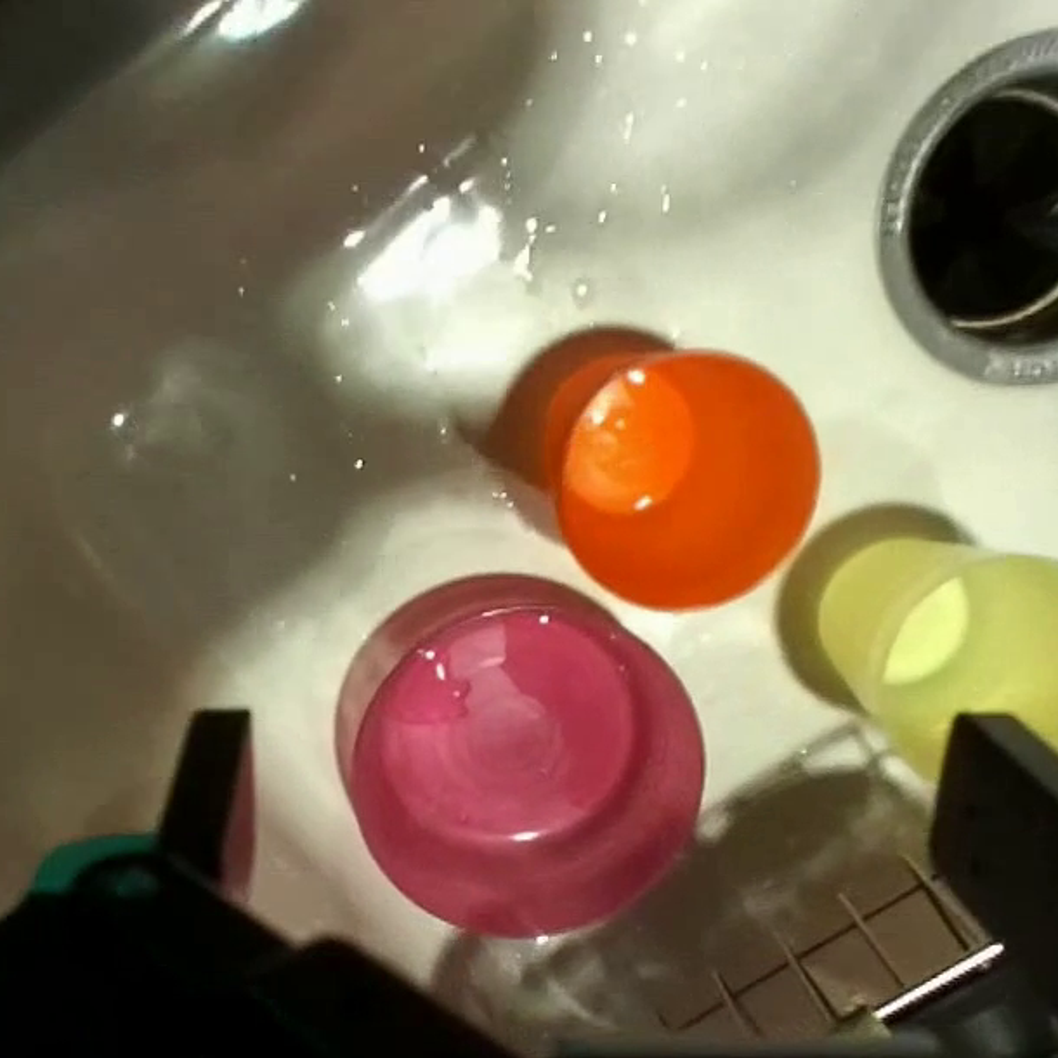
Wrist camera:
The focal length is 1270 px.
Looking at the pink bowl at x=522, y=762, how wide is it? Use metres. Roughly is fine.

Close to 0.13 metres.

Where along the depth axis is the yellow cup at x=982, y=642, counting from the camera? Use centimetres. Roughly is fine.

Depth: 43 centimetres.

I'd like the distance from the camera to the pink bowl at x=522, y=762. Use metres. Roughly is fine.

Close to 0.47 metres.

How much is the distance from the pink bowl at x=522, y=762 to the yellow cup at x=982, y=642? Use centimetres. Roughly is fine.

About 16 centimetres.

